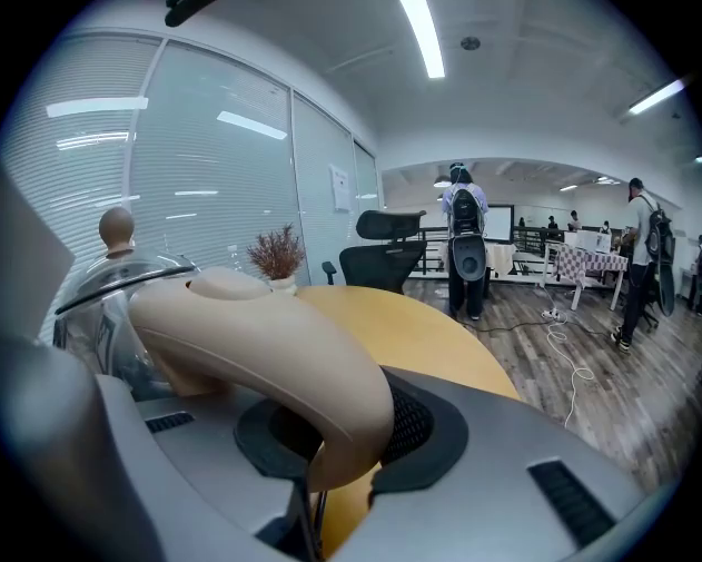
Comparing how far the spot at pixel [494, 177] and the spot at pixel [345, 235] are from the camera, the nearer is the spot at pixel [345, 235].
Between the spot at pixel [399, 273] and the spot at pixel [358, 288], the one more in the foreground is the spot at pixel [358, 288].
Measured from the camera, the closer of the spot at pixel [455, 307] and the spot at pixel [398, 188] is the spot at pixel [455, 307].
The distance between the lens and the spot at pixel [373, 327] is 37cm.
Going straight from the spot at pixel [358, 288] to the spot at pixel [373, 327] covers 31cm.
